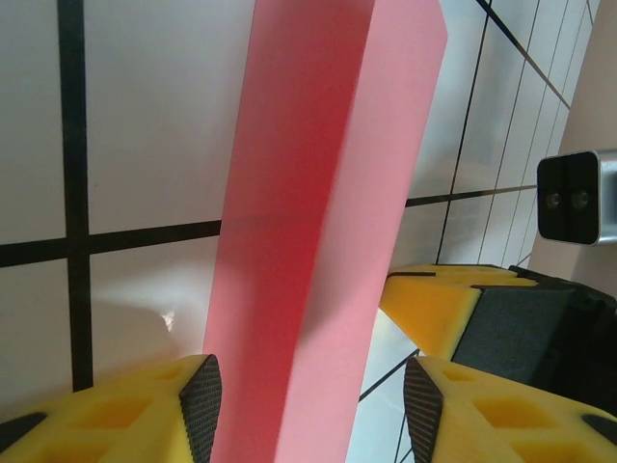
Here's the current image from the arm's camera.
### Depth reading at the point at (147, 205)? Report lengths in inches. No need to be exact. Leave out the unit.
3

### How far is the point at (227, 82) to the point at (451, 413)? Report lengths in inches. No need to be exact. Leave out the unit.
3

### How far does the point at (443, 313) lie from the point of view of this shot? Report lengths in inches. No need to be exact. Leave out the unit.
6

